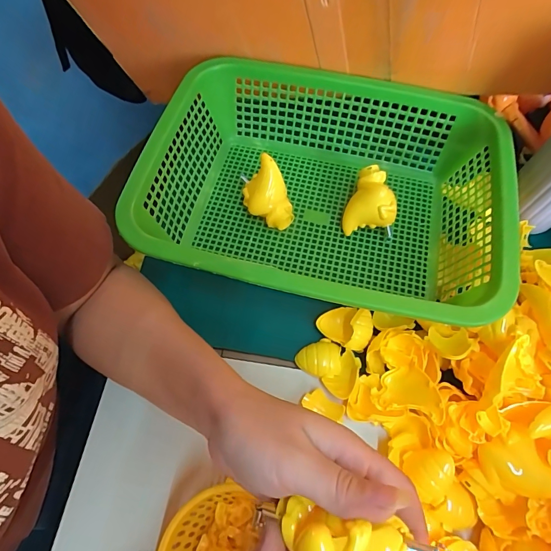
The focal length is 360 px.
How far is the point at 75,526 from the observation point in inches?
12.62

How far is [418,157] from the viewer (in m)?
0.439

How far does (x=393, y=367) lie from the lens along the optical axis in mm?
340

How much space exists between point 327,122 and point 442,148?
0.137m

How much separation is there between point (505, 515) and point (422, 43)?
1.564ft

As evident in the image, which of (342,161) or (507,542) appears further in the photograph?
(342,161)

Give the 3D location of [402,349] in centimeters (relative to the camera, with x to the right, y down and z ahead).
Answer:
(12.0, 7.0, 34.5)

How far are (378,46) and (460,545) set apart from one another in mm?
513

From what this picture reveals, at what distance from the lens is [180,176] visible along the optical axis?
0.399 meters

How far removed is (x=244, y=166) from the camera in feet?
1.600

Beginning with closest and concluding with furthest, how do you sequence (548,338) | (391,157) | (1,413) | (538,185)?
(1,413) < (548,338) < (538,185) < (391,157)

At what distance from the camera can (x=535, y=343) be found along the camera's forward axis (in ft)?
0.992

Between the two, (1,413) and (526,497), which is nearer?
(1,413)

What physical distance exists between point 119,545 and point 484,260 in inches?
16.03

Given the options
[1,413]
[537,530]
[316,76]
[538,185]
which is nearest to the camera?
[1,413]

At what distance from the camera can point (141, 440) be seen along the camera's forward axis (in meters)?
0.342

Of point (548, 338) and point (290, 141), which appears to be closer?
point (548, 338)

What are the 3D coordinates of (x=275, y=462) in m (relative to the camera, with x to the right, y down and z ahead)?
(0.000, 0.093, 0.181)

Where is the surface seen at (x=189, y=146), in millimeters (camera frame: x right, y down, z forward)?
(-96, -144, 406)

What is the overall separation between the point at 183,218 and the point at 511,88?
1.207 feet

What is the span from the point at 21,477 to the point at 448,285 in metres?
0.396

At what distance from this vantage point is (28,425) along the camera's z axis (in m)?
0.252

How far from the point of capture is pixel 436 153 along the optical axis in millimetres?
429
